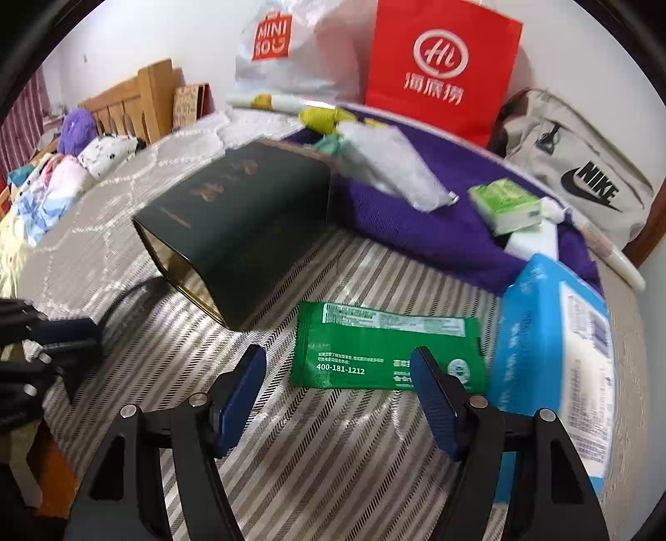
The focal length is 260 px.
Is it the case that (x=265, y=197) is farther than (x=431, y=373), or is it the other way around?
(x=265, y=197)

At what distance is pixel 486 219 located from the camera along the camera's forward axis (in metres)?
0.199

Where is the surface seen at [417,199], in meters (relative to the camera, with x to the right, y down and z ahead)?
(0.061, -0.064, 0.184)

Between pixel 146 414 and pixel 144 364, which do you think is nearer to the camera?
pixel 146 414

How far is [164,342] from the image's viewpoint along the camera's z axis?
0.438 ft

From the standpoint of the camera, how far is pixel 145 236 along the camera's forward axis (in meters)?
0.117

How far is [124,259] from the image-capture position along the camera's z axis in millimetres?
166

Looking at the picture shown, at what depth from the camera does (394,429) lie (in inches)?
4.75

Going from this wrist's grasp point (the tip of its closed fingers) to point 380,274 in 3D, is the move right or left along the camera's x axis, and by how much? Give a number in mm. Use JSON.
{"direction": "right", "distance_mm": 29}

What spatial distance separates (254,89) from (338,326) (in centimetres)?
46.7

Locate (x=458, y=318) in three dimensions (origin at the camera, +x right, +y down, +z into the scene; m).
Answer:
(0.085, 0.025, 0.166)

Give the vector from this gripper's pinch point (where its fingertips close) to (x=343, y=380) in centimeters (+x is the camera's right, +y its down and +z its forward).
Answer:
(0.2, 1.6, 0.4)

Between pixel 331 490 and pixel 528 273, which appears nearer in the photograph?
pixel 331 490

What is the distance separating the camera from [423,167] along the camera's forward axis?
220 mm

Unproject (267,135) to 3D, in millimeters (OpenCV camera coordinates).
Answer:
(-102, -212, 314)

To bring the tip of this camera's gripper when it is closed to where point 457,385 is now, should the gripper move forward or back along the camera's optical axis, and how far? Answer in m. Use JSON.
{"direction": "back", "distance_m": 0.048}

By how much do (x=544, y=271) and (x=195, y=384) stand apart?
0.221 metres

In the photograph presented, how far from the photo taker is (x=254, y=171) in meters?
0.138

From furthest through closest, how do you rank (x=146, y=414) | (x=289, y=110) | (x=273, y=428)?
(x=289, y=110)
(x=273, y=428)
(x=146, y=414)

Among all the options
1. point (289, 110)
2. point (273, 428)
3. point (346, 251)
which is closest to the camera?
point (273, 428)

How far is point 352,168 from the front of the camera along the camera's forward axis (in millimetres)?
190

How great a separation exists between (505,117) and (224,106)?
0.736 m

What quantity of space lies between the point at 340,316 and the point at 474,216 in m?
0.182

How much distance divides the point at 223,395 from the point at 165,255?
3.40 inches

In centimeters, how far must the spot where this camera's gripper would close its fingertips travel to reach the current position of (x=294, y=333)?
3.5

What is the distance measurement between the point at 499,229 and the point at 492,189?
0.050 m

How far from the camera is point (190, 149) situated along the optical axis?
0.935ft
